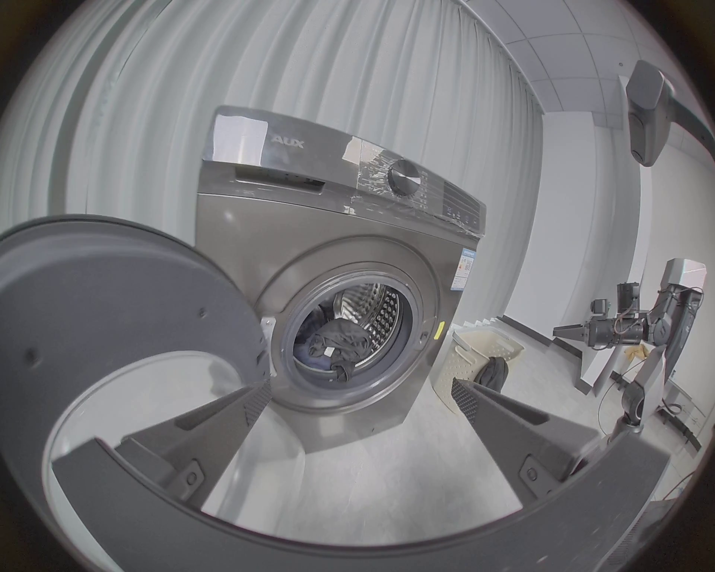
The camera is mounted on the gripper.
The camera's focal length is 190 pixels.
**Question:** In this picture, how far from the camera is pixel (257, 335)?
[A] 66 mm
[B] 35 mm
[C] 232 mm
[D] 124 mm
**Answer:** C

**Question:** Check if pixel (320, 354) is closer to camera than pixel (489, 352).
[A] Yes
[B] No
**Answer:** A

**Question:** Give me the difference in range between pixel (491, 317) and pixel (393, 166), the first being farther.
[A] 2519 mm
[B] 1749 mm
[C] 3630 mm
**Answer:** B

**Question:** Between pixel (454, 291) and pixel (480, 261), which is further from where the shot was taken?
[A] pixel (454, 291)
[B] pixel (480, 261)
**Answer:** B

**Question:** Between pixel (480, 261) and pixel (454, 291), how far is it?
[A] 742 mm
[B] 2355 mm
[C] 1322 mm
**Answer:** C

